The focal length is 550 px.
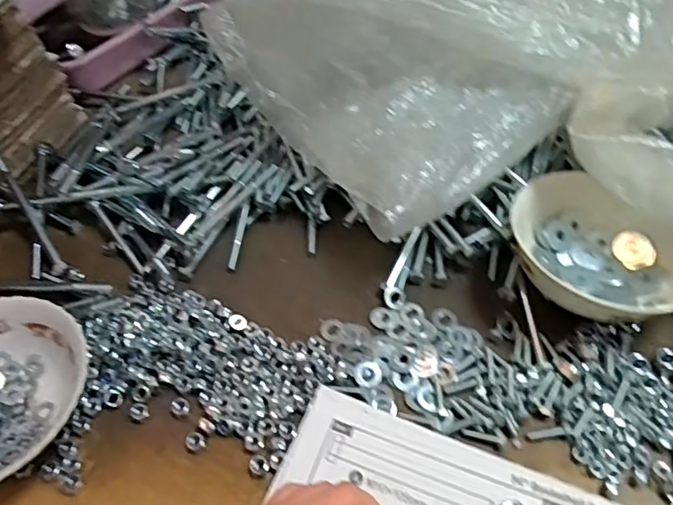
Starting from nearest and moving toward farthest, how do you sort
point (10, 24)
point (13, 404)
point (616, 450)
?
point (616, 450), point (13, 404), point (10, 24)

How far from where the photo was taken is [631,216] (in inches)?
17.94

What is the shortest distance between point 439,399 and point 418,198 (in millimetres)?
149

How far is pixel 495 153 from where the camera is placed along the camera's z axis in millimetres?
440

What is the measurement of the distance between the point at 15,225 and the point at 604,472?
0.55 metres

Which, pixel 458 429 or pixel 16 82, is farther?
pixel 16 82

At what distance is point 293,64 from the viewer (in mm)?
465

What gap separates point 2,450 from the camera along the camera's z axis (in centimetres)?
38.1

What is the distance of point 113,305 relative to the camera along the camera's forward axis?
45.7 cm

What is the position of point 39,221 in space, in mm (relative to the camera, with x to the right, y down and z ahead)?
(-287, -30, 525)

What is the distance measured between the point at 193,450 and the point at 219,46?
1.030 feet

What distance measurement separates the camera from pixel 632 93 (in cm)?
40.0

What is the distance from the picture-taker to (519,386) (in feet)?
1.31

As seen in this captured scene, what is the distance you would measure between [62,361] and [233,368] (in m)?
0.13

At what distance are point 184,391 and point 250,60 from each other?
0.27 meters

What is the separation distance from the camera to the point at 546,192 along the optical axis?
0.46 metres

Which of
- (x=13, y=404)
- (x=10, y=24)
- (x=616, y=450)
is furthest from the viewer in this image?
(x=10, y=24)

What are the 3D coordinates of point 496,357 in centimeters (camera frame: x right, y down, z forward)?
(12.1, 7.9, 41.3)

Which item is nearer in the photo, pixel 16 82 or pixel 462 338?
pixel 462 338

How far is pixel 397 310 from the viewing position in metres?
0.45

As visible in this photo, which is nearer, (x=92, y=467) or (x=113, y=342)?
(x=92, y=467)

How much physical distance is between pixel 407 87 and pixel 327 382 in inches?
10.03

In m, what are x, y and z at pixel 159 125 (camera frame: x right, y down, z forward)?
(-0.202, -0.145, 0.620)
